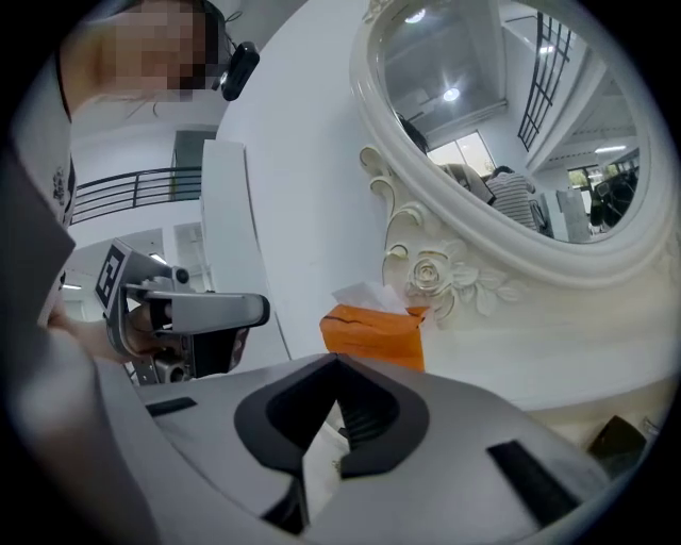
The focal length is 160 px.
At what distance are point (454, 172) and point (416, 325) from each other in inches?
7.87

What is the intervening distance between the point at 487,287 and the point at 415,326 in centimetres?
10.4

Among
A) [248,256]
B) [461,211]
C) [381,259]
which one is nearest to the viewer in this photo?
[461,211]

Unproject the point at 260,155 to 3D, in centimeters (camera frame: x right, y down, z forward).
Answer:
(-39.0, -55.6, 62.8)

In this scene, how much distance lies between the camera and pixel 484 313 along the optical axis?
0.528ft

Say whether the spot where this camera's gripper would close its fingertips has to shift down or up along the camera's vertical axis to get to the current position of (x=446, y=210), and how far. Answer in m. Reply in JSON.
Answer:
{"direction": "up", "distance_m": 0.129}

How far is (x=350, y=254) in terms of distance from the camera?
35.9 centimetres

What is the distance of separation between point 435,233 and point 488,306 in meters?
0.116

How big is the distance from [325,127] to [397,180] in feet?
0.945

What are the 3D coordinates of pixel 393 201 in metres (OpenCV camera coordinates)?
(0.080, -0.108, 0.231)

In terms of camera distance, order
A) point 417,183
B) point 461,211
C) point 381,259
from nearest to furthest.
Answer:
point 461,211 < point 417,183 < point 381,259

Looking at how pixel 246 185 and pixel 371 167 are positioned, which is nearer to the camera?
pixel 371 167

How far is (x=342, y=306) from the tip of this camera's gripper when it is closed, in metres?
0.138

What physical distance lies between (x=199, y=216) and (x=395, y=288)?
11.426ft

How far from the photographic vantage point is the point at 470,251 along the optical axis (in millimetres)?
164

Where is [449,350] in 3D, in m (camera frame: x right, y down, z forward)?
(0.173, 0.127, 0.214)

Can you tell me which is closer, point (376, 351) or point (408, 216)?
point (376, 351)

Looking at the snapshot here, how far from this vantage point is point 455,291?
18.1 cm

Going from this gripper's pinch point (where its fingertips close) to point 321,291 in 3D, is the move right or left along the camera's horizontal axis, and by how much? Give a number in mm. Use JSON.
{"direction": "left", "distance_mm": 50}

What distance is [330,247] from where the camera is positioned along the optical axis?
1.324ft

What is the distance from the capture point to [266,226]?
0.669 m

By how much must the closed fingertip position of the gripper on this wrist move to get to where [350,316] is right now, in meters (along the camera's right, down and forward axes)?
(0.020, 0.010, 0.114)

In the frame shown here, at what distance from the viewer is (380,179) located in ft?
0.755

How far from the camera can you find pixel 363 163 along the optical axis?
24.9cm

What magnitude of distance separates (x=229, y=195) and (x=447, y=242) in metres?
0.975

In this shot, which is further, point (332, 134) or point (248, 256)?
point (248, 256)

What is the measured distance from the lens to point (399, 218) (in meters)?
0.226
